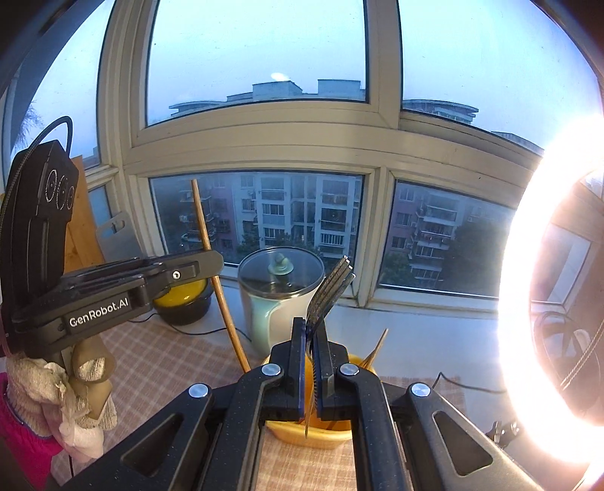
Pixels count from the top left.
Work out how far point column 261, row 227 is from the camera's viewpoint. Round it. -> about 59 centimeters
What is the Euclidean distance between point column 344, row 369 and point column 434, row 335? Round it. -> about 51 centimeters
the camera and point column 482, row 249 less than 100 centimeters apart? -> yes
